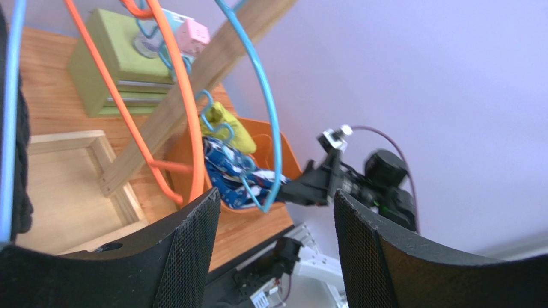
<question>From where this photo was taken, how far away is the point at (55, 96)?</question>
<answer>62.3 centimetres</answer>
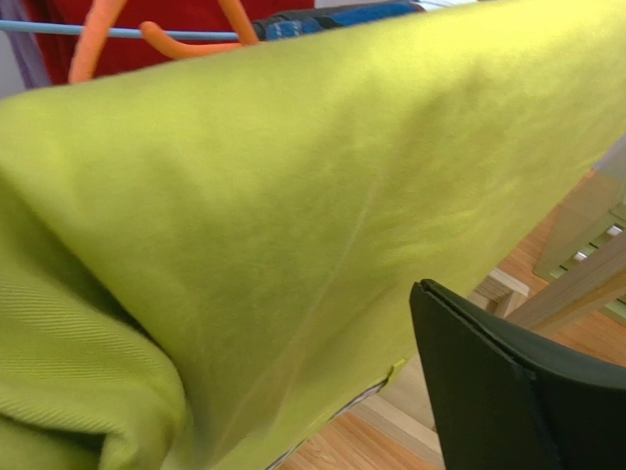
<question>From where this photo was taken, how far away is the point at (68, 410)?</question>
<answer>6.9 centimetres</answer>
